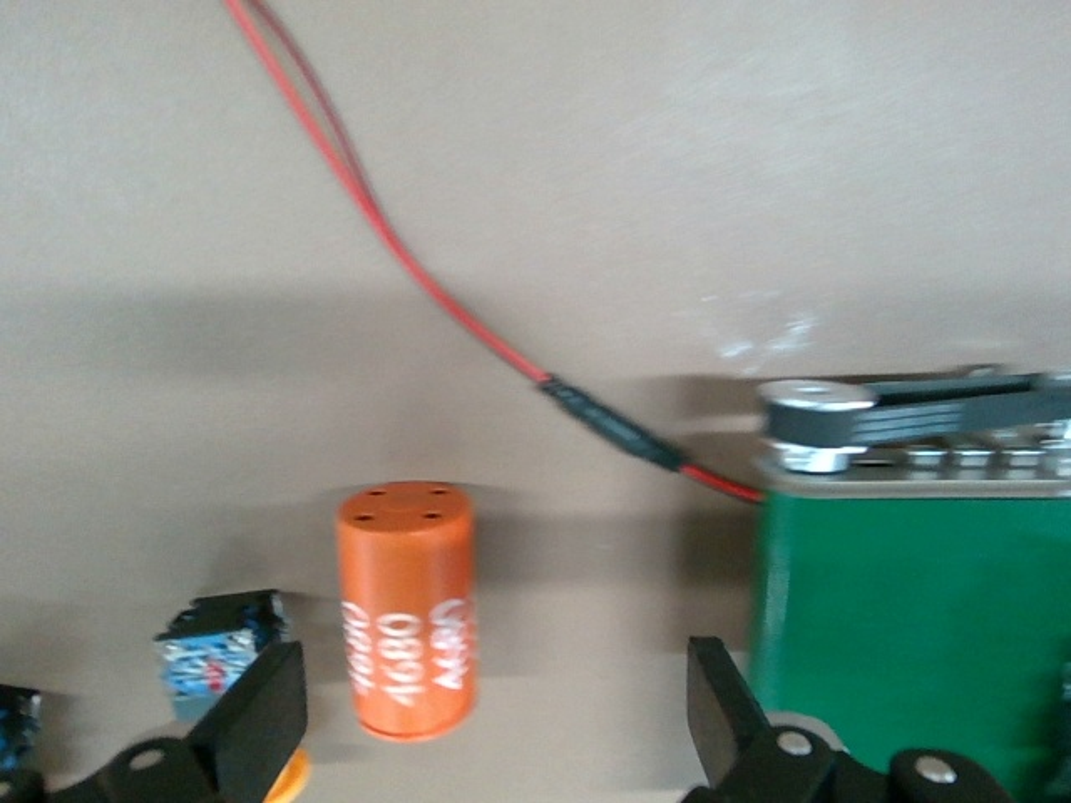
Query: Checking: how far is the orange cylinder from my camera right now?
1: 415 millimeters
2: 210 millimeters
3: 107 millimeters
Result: 2
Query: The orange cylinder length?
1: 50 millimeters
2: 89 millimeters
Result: 2
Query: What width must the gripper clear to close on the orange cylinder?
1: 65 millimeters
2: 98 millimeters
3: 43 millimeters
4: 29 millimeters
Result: 3
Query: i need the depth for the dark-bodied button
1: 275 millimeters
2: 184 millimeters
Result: 2
